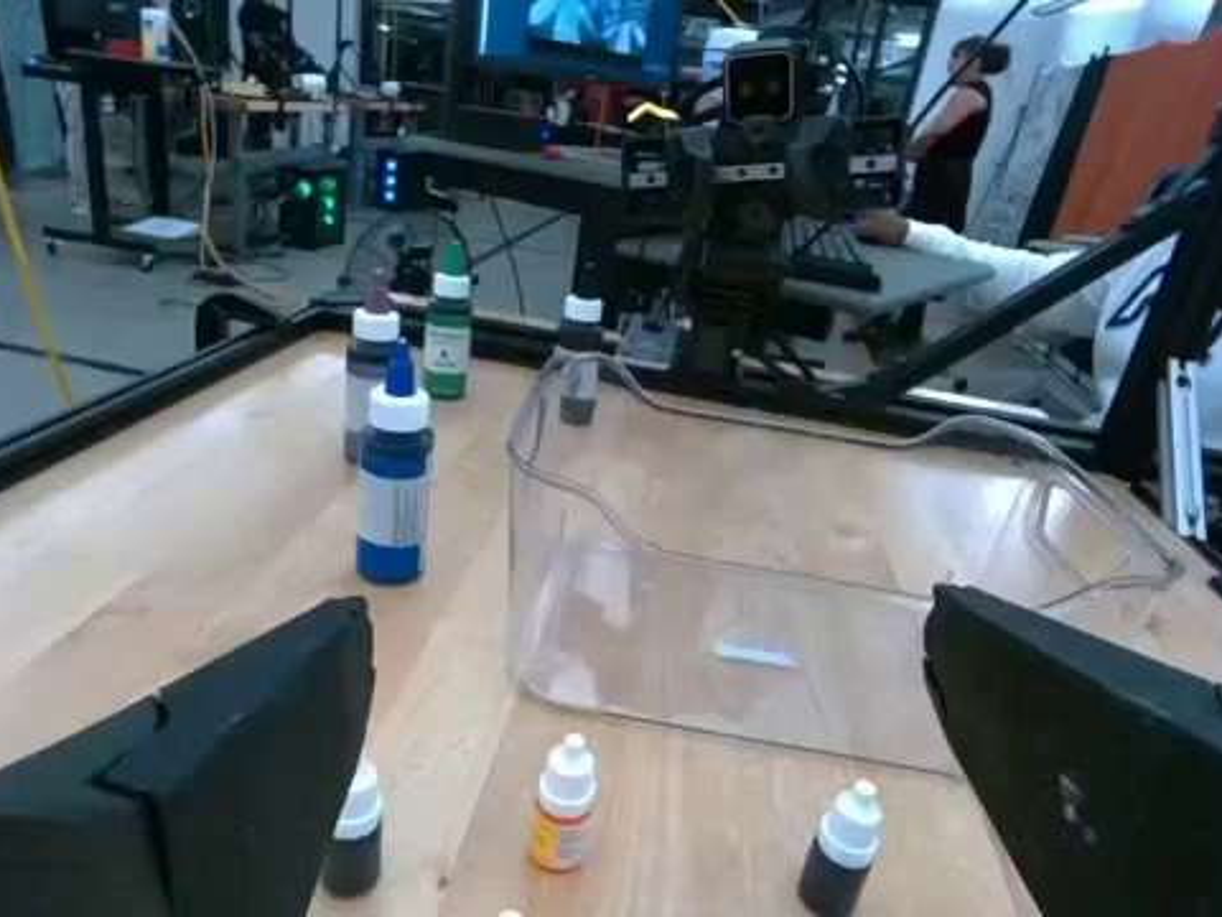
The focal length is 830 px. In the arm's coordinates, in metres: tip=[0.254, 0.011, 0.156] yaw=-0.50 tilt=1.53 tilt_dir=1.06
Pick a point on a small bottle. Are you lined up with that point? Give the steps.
Small bottle: at (568, 788)
Going straight down, the gripper lands: below the image
Error right in the image ≈ 0.010 m
Error up in the image ≈ 0.106 m
Image right, in the arm's axes = (cos(yaw), sin(yaw)) = (cos(-0.50), sin(-0.50)) = (0.878, -0.479)
Image up, in the arm's axes = (-sin(yaw), cos(yaw)) = (0.479, 0.878)
Move = error right × image right + error up × image up = 0.010 × (0.878, -0.479) + 0.106 × (0.479, 0.878) = (0.060, 0.088) m
Goal = tip + move = (0.254, 0.011) + (0.060, 0.088) = (0.314, 0.099) m
Distance to move = √(0.060² + 0.088²) = 0.107 m
Lined up (within 0.02 m)? 0.107 ≥ 0.02, so no
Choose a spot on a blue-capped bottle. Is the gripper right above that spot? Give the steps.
Blue-capped bottle: at (398, 441)
Going straight down, the gripper lands: below the image
Error right in the image ≈ -0.075 m
Error up in the image ≈ 0.253 m
Image right, in the arm's axes = (cos(yaw), sin(yaw)) = (cos(-0.50), sin(-0.50)) = (0.878, -0.479)
Image up, in the arm's axes = (-sin(yaw), cos(yaw)) = (0.479, 0.878)
Move = error right × image right + error up × image up = -0.075 × (0.878, -0.479) + 0.253 × (0.479, 0.878) = (0.055, 0.258) m
Goal = tip + move = (0.254, 0.011) + (0.055, 0.258) = (0.309, 0.269) m
Distance to move = √(0.055² + 0.258²) = 0.264 m
Lined up (within 0.02 m)? 0.264 ≥ 0.02, so no
